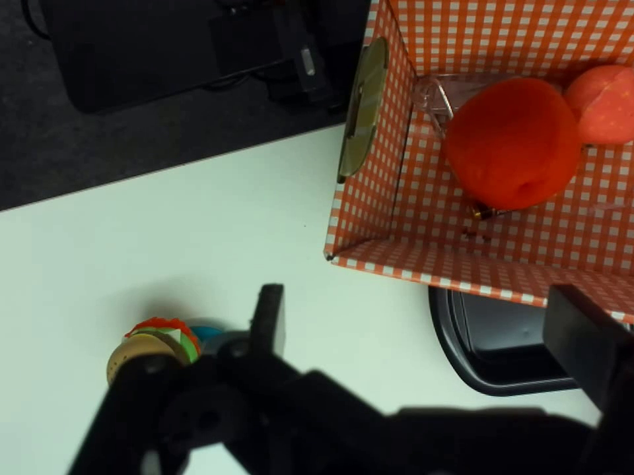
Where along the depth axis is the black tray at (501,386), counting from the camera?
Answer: 38.4 cm
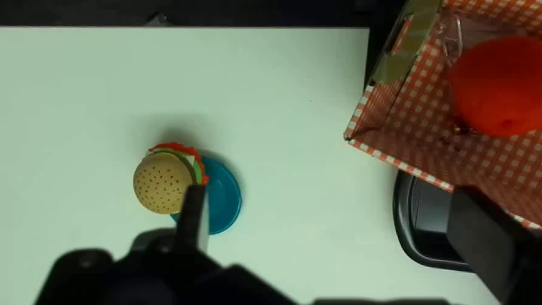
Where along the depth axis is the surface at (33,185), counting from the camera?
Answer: 57.9 cm
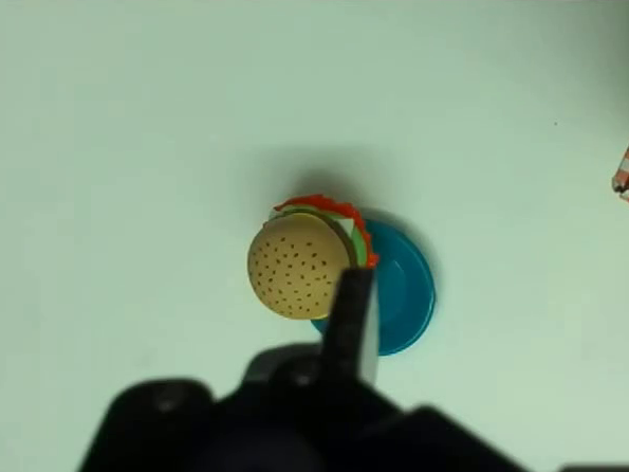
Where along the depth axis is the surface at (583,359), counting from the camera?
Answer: 49.7 cm
